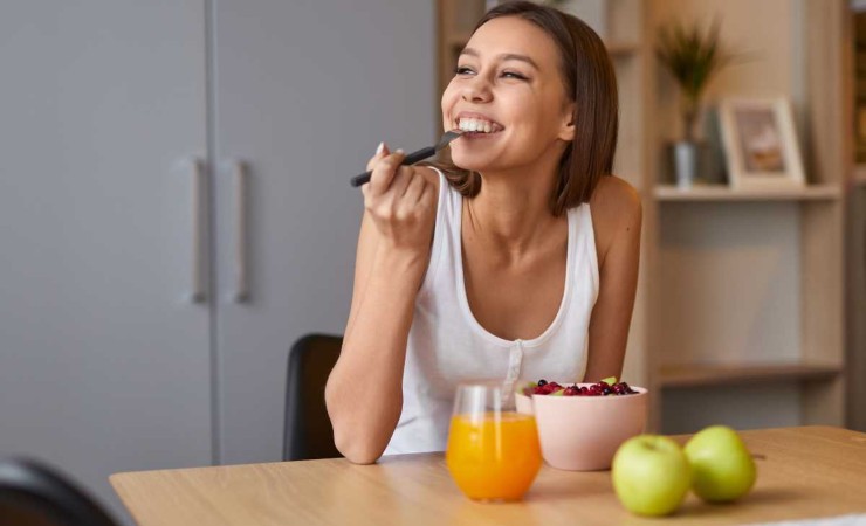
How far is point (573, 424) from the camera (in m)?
1.348
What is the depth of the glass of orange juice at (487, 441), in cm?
117.3
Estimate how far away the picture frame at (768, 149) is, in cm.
340.2
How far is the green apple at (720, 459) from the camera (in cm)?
118.3
